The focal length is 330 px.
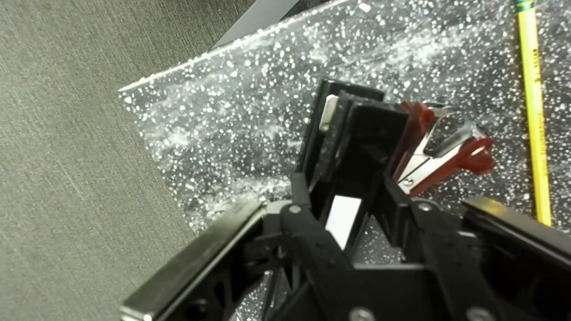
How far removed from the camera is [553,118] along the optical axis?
200 mm

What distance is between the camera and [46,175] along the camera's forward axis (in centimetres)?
106.3

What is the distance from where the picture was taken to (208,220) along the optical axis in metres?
0.207

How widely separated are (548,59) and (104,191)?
119.5 centimetres

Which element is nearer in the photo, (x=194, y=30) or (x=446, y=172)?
(x=446, y=172)

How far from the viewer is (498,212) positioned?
0.395 feet

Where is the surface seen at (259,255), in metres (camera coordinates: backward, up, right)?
(-0.117, -0.033, -0.009)

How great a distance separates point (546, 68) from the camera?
0.627 feet

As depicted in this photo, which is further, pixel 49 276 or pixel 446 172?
pixel 49 276

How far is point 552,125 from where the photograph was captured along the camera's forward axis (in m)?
0.201

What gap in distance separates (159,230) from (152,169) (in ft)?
0.742

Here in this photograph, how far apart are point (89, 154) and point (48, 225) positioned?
0.302 metres

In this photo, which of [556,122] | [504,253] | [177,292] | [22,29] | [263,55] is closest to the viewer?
[177,292]

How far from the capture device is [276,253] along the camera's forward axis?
120 mm

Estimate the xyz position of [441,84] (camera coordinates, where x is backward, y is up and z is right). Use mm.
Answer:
(-190, 44, 90)

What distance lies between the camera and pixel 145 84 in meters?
0.181

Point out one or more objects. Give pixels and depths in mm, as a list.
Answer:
- black stapler [364, 131]: 134 mm

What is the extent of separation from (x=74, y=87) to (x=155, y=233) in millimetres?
538
